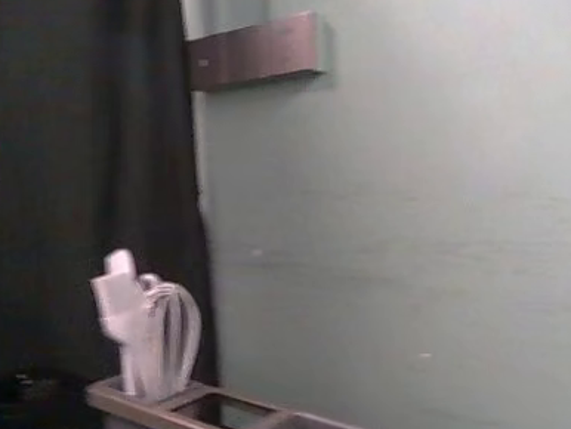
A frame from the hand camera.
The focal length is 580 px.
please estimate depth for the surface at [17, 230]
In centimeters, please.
91.3cm
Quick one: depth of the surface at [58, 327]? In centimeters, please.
97.5cm
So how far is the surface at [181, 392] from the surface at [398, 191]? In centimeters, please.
54.3cm
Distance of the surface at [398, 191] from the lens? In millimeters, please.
872mm
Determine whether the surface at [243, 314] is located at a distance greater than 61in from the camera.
no
